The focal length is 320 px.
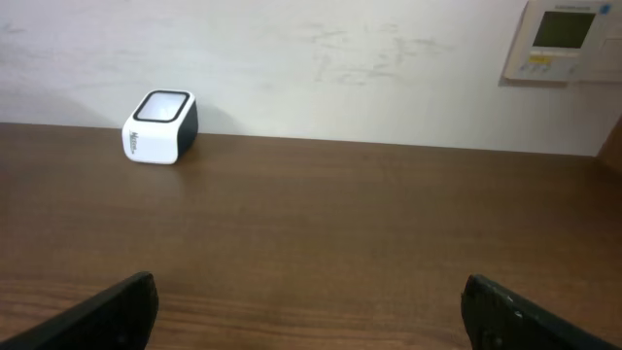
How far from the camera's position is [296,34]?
1.785 feet

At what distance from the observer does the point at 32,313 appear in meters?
0.271

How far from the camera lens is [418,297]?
30.6cm

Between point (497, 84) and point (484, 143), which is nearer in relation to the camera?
point (497, 84)

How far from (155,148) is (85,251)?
204mm

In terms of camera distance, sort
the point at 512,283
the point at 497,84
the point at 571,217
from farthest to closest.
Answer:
1. the point at 497,84
2. the point at 571,217
3. the point at 512,283

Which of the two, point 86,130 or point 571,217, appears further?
point 86,130

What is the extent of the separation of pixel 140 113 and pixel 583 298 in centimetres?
62.8

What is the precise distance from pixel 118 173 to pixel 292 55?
34.6cm

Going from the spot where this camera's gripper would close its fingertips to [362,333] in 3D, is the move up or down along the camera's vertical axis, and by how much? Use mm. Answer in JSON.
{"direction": "down", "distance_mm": 103}

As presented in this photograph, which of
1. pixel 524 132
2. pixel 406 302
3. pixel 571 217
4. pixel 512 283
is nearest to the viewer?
pixel 406 302

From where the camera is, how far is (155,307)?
0.313 ft

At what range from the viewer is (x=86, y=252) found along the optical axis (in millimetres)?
335

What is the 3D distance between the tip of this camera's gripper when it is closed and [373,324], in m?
0.217

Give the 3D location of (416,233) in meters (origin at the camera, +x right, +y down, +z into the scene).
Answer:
(0.135, 0.075, 0.392)

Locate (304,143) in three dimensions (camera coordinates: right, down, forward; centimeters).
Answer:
(-0.7, -5.9, 61.6)

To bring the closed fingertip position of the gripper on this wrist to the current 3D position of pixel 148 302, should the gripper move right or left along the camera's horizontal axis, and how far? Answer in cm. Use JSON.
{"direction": "left", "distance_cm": 4.6}

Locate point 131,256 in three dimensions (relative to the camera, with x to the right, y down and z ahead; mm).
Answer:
(-188, 88, 334)

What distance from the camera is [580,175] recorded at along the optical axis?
56.4 cm

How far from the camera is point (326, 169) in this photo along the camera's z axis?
1.730 ft

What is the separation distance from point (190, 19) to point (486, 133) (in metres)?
0.594

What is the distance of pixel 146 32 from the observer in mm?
548

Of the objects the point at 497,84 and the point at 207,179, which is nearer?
the point at 207,179

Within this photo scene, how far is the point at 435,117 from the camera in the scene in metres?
0.611

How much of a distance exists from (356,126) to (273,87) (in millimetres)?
178

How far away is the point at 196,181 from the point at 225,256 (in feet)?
0.568

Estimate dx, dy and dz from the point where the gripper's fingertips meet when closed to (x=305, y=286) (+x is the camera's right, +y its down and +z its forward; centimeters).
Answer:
(-0.2, 7.6, 21.7)
